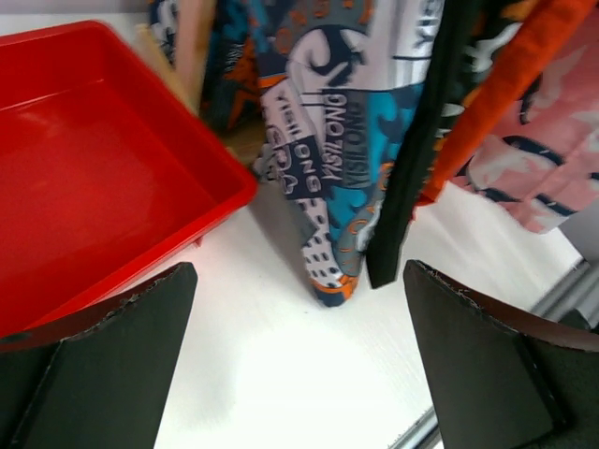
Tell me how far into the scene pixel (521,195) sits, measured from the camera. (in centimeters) Pixel (521,195) sits about 47.4 cm away.
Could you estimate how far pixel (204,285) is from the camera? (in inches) It's about 16.0 in away.
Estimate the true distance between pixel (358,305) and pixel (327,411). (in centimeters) They're about 13.2 cm apart.
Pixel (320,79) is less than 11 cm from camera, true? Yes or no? no
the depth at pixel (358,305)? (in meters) It's about 0.461 m away.
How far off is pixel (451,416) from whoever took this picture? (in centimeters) The camera is 10.2 cm from pixel (451,416).
